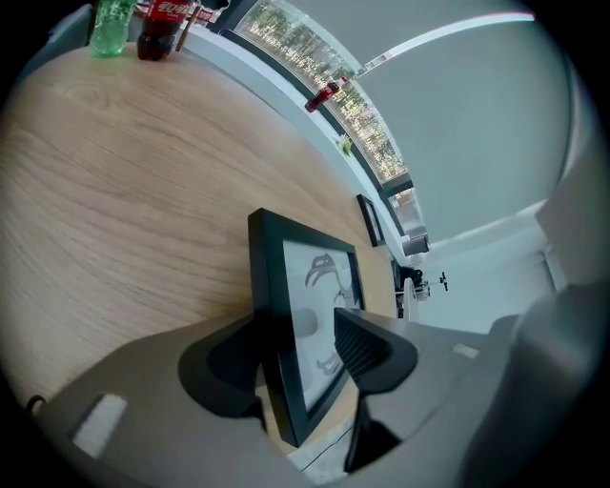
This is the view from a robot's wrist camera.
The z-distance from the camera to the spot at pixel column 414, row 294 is 95 centimeters.
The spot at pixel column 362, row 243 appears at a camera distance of 31 centimeters.
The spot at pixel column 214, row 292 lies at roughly 9 centimeters from the camera.
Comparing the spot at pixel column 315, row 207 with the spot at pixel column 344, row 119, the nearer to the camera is the spot at pixel column 315, row 207.
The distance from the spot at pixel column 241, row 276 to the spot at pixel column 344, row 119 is 118 centimeters.
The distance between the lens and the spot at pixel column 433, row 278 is 147 centimeters.
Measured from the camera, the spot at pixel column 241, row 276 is 11 centimeters away.
